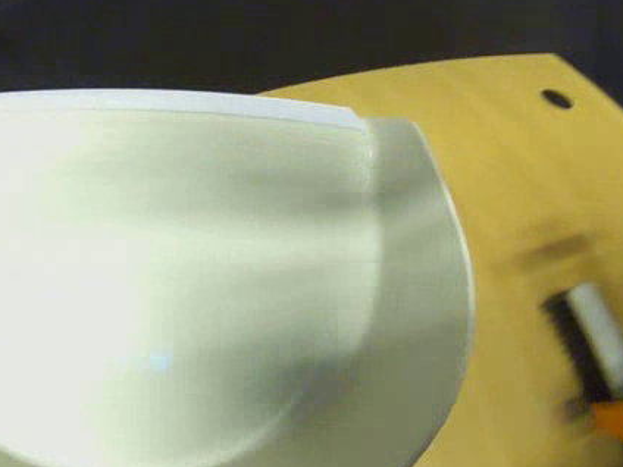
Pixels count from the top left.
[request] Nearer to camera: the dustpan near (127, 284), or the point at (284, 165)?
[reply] The dustpan near (127, 284).
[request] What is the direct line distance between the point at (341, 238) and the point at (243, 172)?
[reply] About 4.4 centimeters.
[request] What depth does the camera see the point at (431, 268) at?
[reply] About 16.1 centimeters.
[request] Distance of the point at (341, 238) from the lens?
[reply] About 17.4 centimeters.
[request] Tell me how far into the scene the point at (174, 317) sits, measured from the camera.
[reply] About 14.4 centimeters.
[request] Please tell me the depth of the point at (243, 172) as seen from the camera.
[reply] About 16.3 centimeters.
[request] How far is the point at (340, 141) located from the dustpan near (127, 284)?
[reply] About 9.8 centimeters.
